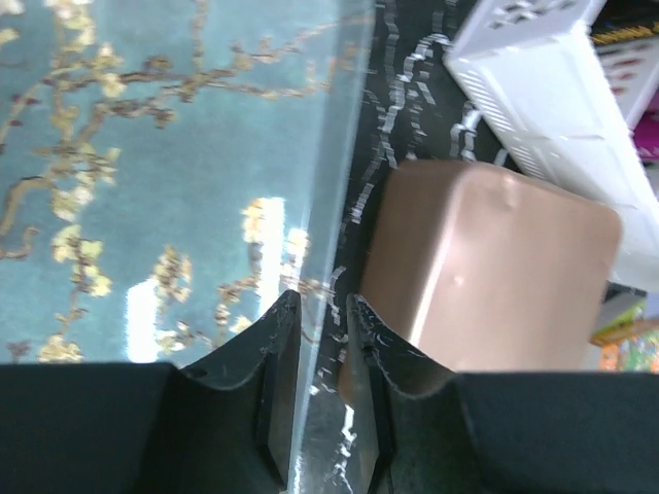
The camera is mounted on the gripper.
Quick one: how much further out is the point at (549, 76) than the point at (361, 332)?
Roughly 12.5 centimetres

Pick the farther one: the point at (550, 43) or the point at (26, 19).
The point at (550, 43)

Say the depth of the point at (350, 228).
Roughly 26.1 centimetres

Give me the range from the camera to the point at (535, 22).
Roughly 21.3 centimetres

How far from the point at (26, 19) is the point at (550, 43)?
Roughly 24.1 centimetres

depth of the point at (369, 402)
Roughly 8.3 centimetres

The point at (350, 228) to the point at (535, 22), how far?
Roughly 15.4 centimetres

